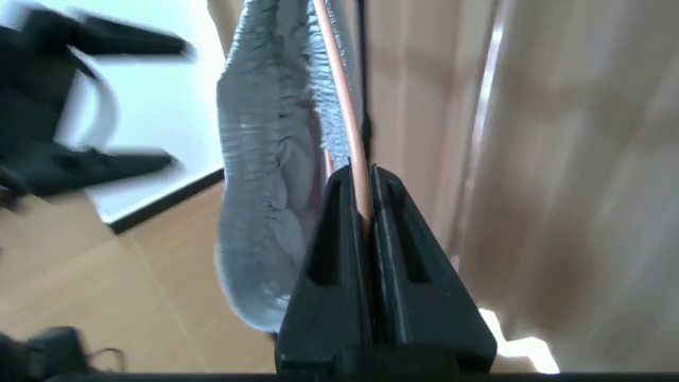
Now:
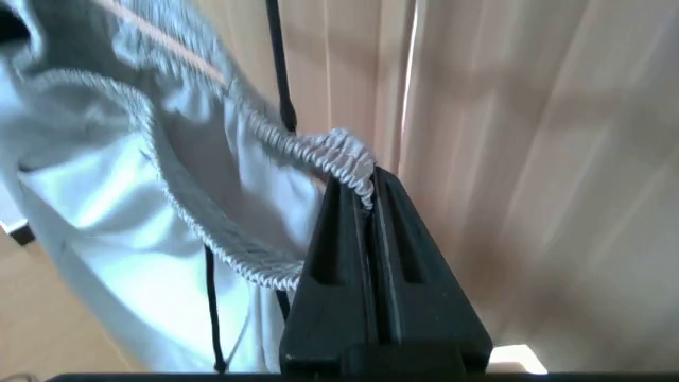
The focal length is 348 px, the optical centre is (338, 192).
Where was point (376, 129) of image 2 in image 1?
[447, 144]
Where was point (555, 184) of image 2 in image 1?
[646, 208]
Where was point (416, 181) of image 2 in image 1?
[486, 198]
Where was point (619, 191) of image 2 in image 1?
out of view
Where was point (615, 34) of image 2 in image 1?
out of view
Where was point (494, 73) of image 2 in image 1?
[581, 91]
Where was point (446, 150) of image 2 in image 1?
[521, 167]
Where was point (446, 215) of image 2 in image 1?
[516, 235]
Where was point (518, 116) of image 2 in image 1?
[605, 135]
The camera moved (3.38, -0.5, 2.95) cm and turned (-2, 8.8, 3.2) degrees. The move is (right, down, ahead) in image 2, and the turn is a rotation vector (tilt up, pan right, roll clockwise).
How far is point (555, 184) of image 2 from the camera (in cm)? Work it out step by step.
Match in image 1: (646, 208)
Lens distortion: small
Without the rotation = (646, 208) rotated by (2, -8.8, -3.2) degrees = (562, 181)
Disparity in x = 562 - 555 = 7 px, too small to triangulate
Estimated depth ≈ 66.3 cm
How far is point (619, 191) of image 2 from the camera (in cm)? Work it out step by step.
Match in image 1: out of view, so can't triangulate
Estimated depth ≈ 60.2 cm
